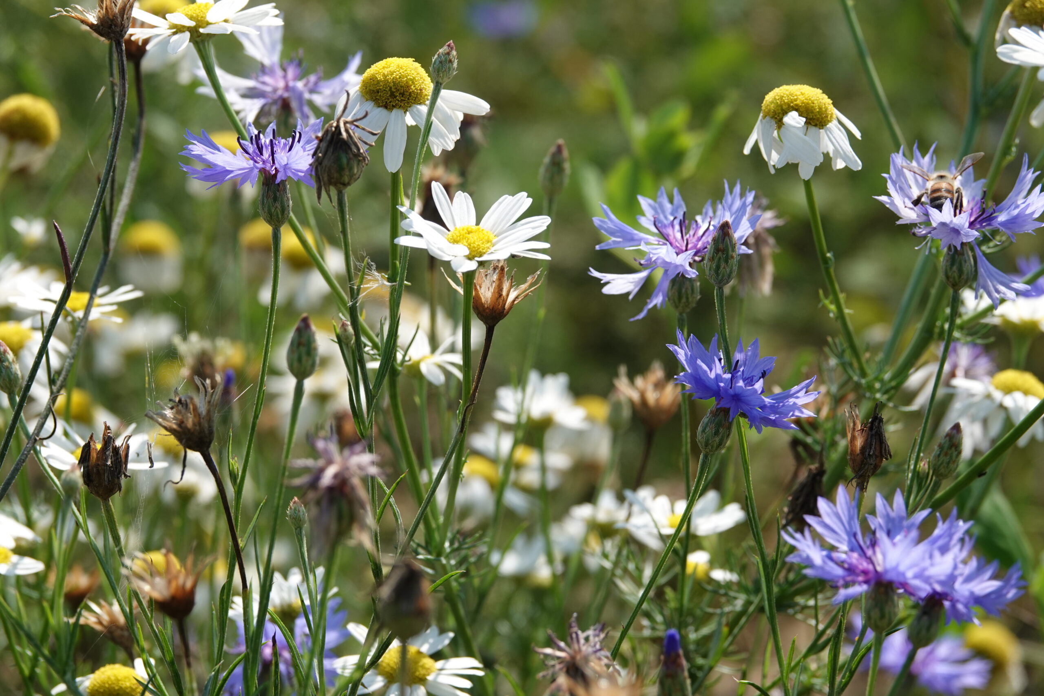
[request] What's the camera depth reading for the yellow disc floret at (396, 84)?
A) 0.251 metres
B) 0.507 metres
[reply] A
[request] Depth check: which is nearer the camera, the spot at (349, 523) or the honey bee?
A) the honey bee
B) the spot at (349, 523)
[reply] B
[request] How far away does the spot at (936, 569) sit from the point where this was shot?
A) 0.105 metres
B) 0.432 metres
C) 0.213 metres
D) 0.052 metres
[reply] C
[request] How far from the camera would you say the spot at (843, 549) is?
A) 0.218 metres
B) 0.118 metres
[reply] A
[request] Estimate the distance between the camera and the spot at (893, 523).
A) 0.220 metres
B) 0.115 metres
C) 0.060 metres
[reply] A
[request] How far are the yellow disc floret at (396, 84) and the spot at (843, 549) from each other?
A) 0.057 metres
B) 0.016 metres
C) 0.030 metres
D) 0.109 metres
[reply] D
